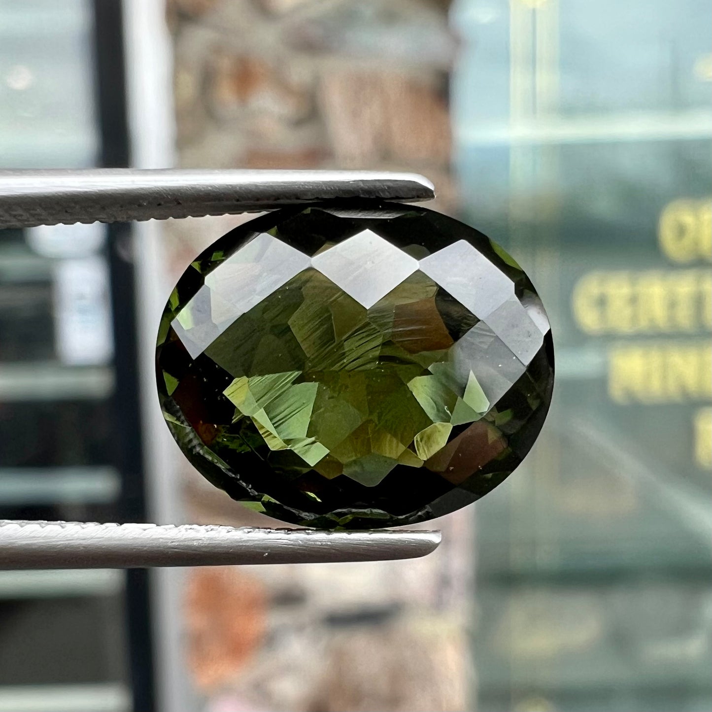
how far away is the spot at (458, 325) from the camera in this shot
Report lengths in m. 0.036 meters
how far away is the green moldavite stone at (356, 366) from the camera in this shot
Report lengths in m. 0.036 meters
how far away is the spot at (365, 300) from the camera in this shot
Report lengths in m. 0.035 meters
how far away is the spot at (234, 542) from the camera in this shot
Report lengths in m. 0.038 meters
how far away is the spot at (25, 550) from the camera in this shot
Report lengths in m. 0.037 meters
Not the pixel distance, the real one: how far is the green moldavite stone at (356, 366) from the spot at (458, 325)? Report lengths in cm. 0.4 centimeters
